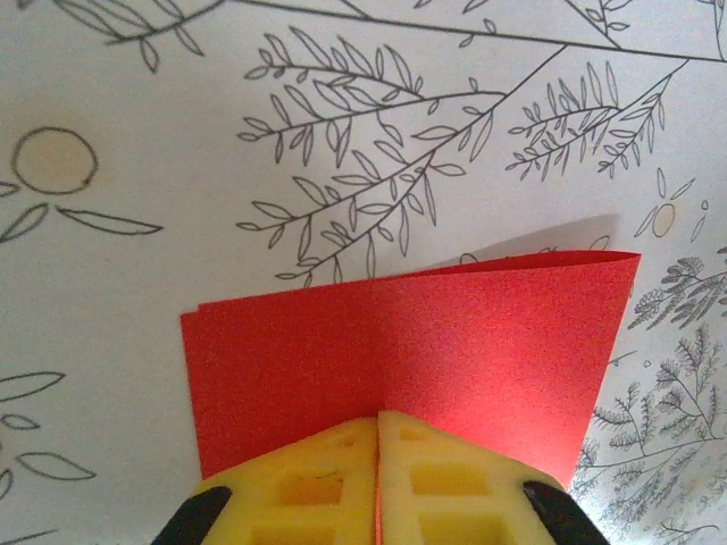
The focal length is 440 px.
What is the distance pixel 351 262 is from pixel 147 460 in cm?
4.6

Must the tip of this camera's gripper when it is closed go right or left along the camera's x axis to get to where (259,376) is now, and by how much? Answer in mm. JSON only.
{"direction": "left", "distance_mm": 20}

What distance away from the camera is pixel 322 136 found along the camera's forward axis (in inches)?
2.63

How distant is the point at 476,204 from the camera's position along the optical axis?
0.085m

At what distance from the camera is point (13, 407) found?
6.0 centimetres

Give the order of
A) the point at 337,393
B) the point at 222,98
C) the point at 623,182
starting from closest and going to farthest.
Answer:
the point at 222,98
the point at 337,393
the point at 623,182

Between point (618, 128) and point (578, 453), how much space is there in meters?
0.091

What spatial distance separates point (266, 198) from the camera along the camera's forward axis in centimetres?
6.6

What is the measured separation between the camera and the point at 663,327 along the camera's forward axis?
0.136 m

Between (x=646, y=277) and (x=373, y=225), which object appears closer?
(x=373, y=225)

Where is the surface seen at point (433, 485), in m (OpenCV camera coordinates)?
(0.011, 0.035, 0.072)

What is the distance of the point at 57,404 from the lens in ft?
0.203

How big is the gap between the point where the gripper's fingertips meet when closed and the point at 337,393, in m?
0.018

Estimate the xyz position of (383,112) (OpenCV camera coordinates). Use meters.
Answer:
(0.003, -0.025, 0.070)

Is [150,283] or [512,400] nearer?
[150,283]

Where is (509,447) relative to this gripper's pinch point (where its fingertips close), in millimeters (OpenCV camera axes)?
(34, 10, 18)

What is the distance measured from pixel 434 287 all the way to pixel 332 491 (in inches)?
1.55

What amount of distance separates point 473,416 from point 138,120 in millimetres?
88

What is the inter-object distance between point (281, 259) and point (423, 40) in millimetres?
41

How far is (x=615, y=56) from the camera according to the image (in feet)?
0.291

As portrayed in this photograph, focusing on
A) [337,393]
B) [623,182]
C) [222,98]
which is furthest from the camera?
[623,182]

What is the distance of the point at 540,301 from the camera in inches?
3.87

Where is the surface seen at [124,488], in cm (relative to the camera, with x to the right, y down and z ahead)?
(-3.9, 3.5, 7.1)

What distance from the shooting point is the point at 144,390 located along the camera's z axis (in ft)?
0.220

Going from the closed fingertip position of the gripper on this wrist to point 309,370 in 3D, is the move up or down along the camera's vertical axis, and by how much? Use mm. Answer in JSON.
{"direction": "up", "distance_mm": 17}

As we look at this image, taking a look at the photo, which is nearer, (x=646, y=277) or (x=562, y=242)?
(x=562, y=242)

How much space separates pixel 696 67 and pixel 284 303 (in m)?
0.109
